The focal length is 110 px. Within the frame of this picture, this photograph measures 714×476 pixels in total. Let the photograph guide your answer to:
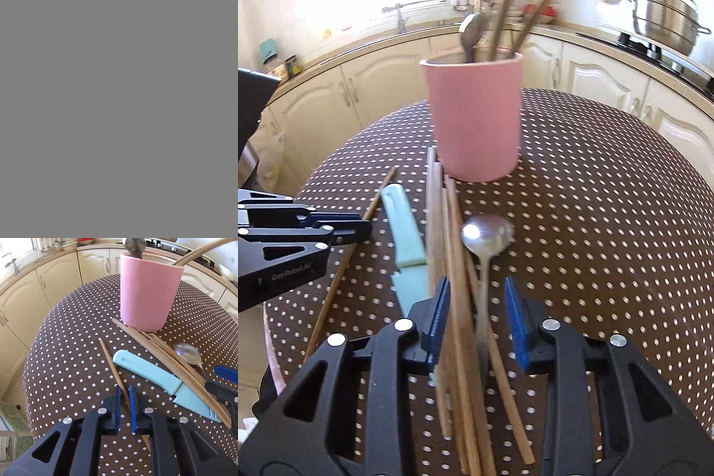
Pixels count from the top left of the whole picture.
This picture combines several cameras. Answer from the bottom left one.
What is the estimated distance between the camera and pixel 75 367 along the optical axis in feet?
0.456

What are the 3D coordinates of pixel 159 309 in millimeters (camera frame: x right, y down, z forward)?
(52, -62, 132)

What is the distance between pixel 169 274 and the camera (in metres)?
0.085

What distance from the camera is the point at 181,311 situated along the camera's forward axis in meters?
0.199

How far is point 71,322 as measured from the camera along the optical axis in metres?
0.180

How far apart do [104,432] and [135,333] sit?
0.131 metres

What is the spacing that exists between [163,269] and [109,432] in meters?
0.148

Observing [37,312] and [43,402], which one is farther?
[37,312]

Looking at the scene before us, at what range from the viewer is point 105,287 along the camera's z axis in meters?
0.239

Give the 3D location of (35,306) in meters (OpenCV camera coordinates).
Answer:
(-0.735, -0.449, 0.708)

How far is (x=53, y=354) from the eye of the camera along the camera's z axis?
0.490 feet

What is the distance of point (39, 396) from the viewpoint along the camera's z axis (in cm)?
11.8

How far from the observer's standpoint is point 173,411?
11.1 centimetres

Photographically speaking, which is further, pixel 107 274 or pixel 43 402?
pixel 107 274

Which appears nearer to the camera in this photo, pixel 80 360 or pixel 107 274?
pixel 80 360

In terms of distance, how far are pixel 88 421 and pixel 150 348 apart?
0.115 meters

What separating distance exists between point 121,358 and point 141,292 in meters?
0.083
